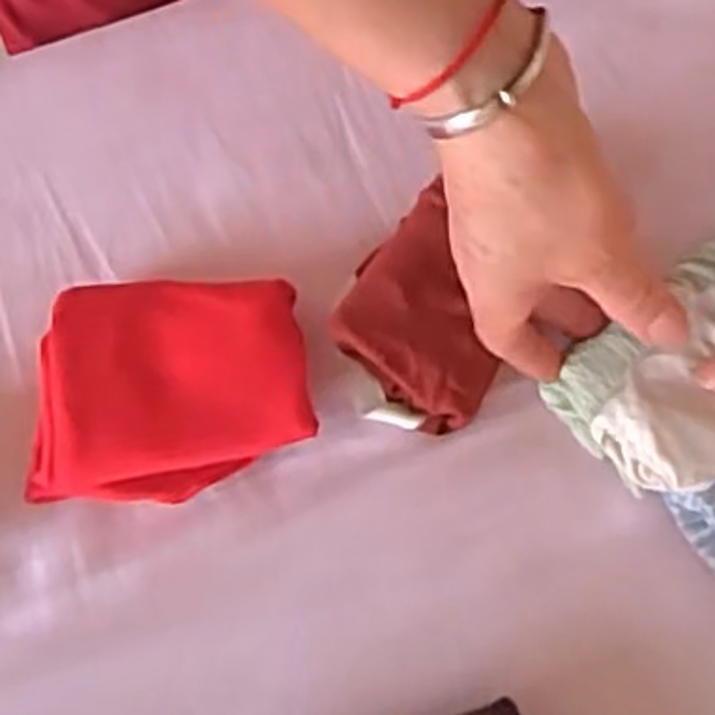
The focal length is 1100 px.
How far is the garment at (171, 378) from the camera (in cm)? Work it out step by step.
Edges: (37, 393), (310, 393)
True size ≈ 10.3 cm
Size in the image = 310 − 37 = 273 px
Depth = focal length × true size ÷ size in the image = 1100 × 10.3 ÷ 273 = 41.5 cm
